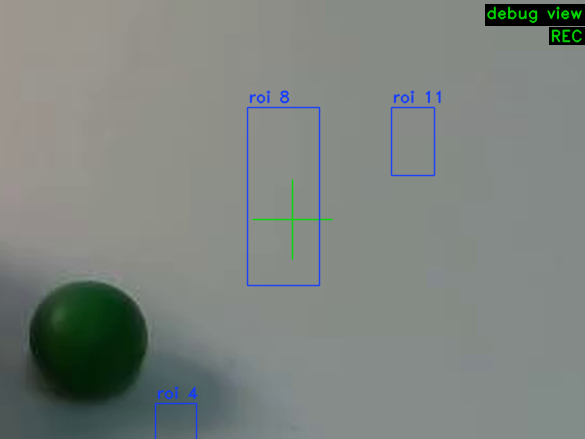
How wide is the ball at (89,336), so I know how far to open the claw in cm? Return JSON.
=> {"answer_cm": 4}
